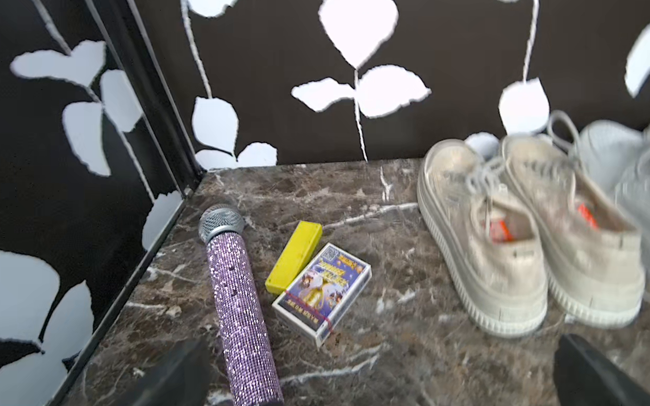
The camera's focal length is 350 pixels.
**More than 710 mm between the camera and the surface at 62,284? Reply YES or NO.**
NO

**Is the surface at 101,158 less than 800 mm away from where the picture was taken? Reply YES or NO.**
YES

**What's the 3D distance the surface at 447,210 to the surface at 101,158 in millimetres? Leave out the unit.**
420

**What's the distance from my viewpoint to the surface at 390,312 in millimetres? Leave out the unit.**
364

